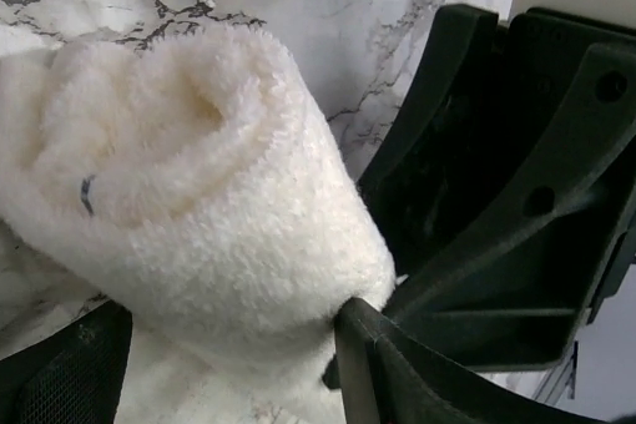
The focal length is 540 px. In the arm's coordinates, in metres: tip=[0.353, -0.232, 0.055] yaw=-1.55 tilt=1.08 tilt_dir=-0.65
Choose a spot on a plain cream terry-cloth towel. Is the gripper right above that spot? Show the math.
Plain cream terry-cloth towel: at (162, 175)
Where the gripper would land: (134, 287)
Offset right in the picture ≈ -0.031 m (measured parallel to the ground, though from here the point appears right of the landing spot)
Offset up in the picture ≈ 0.037 m
Picture right, in the arm's axes = (cos(yaw), sin(yaw)) = (cos(-1.55), sin(-1.55)) = (0.021, -1.000)
Picture up, in the arm's axes = (-sin(yaw), cos(yaw)) = (1.000, 0.021)
Move = offset right × picture right + offset up × picture up = -0.031 × (0.021, -1.000) + 0.037 × (1.000, 0.021) = (0.036, 0.032) m
New position = tip + move = (0.353, -0.232) + (0.036, 0.032) = (0.389, -0.200) m
Length of the move = √(0.036² + 0.032²) = 0.048 m
Lined up (within 0.02 m)? 0.048 ≥ 0.02, so no
